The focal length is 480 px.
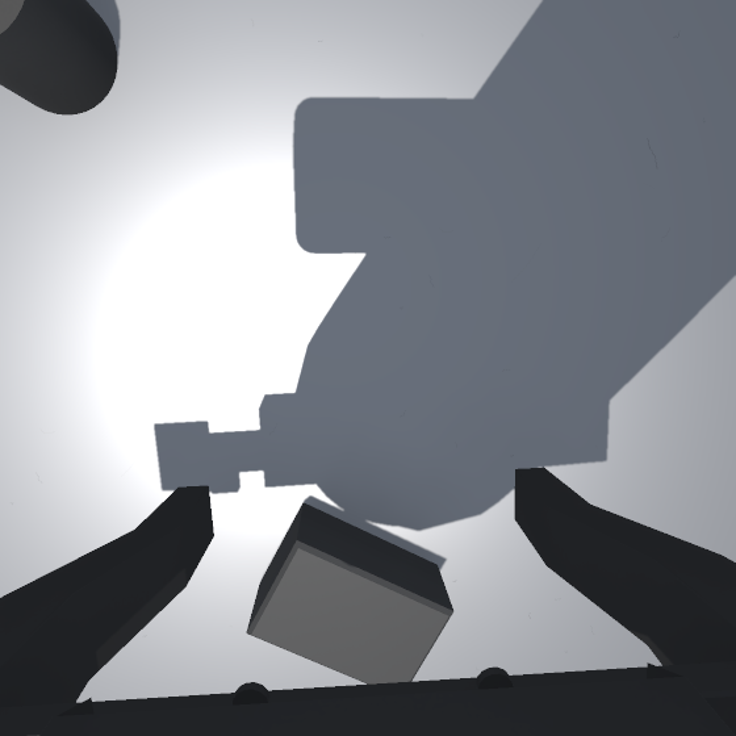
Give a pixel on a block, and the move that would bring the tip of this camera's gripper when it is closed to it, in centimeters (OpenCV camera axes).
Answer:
(350, 601), offset (-0.4, 3.2, 0.5)

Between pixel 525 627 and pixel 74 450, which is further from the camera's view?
pixel 525 627

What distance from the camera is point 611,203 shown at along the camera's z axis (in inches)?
6.47

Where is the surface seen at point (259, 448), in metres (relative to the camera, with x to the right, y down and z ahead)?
(-0.039, 0.029, 0.172)

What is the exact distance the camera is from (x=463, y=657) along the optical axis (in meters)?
0.191

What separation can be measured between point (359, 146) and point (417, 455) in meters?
0.108

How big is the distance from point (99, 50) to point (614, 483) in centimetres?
22.3

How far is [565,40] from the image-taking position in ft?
0.508

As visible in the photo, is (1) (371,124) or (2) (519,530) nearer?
(1) (371,124)

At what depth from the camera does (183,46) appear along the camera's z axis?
0.488ft

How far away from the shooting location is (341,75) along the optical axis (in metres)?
0.153

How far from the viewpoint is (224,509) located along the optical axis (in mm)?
175

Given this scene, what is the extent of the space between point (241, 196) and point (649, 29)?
14.4 centimetres

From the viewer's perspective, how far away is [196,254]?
15.9 cm

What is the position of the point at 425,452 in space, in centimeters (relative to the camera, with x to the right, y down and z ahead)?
(2.1, 3.1, 17.6)

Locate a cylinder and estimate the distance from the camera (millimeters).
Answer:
[57,54], 123 millimeters

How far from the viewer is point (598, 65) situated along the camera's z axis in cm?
15.7

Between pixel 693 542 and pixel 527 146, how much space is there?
0.164 meters

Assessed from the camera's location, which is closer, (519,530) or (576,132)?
(576,132)
